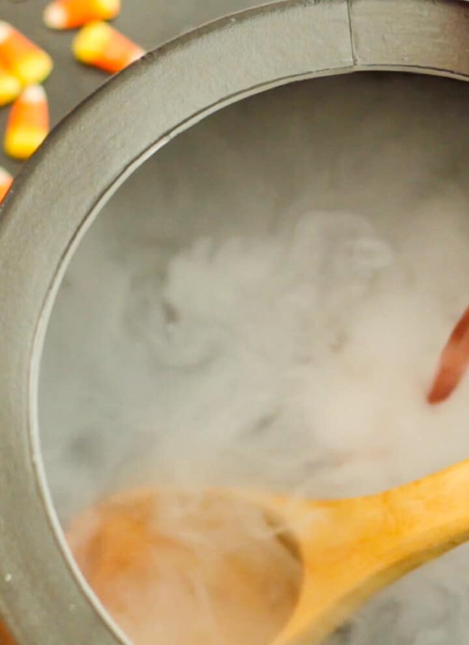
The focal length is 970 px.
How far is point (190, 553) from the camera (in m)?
0.239
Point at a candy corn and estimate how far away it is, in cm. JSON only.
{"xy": [27, 123], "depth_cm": 26.7}
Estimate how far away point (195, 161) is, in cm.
23.2
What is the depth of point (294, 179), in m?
0.246
